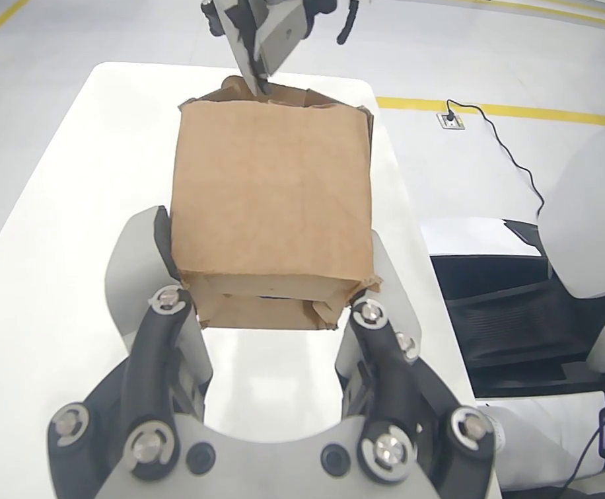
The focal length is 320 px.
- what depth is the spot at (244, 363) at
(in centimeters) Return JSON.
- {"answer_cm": 34.8}
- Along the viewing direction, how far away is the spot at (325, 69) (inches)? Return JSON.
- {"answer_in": 73.0}
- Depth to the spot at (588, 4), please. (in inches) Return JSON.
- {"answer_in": 108.7}
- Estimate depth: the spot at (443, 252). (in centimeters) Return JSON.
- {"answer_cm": 76.1}
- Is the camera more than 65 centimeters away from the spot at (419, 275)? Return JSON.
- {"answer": false}
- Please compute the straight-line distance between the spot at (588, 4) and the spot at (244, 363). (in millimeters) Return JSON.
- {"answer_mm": 4323}
